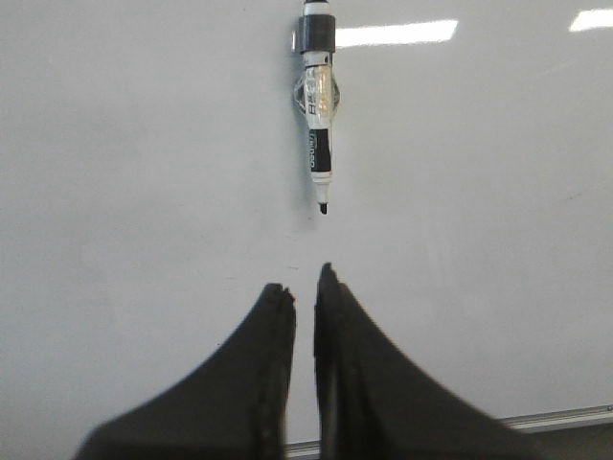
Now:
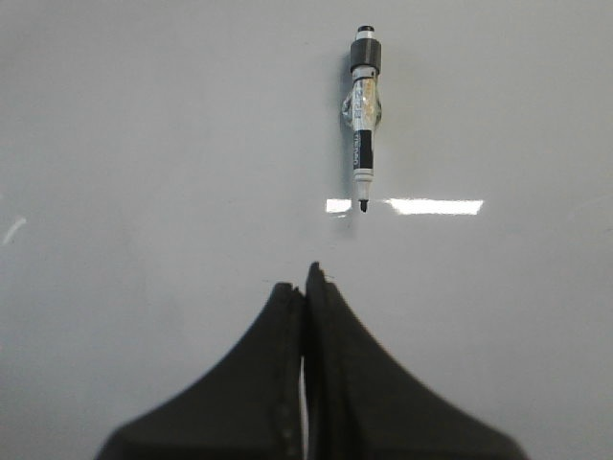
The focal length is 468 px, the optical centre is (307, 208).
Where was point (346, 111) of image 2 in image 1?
[298, 99]
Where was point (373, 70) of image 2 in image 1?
[326, 55]
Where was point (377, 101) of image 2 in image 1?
[334, 86]
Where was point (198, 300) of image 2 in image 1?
[165, 301]
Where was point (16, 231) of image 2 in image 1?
out of view
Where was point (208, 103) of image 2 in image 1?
[137, 97]
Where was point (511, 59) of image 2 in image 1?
[488, 16]
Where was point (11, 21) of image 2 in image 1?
out of view
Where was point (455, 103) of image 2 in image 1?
[421, 75]
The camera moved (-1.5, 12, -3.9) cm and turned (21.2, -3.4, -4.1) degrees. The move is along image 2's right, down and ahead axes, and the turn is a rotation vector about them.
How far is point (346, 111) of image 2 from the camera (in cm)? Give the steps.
Match in image 1: (298, 99)
Lens distortion: small
Without the rotation = (298, 99) rotated by (-21.2, 3.4, 4.1) degrees = (327, 275)
Disparity in y = 275 − 111 = 164 px
Pixels from centre = 275 − 208 = 67 px
Depth = (focal length × move down − pixels from centre × move ahead) ÷ disparity = (468 × 12 − 67 × (-3.9)) ÷ 164 = (5616 − (-261.3)) ÷ 164 = 5877.3 ÷ 164 = 35.8 cm
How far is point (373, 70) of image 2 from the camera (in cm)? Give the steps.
Match in image 1: (326, 55)
Lens distortion: small
Without the rotation = (326, 55) rotated by (-21.2, 3.4, 4.1) degrees = (357, 236)
Disparity in y = 236 − 70 = 166 px
Pixels from centre = 236 − 208 = 28 px
Depth = (focal length × move down − pixels from centre × move ahead) ÷ disparity = (468 × 12 − 28 × (-3.9)) ÷ 166 = (5616 − (-109.2)) ÷ 166 = 5725.2 ÷ 166 = 34.5 cm
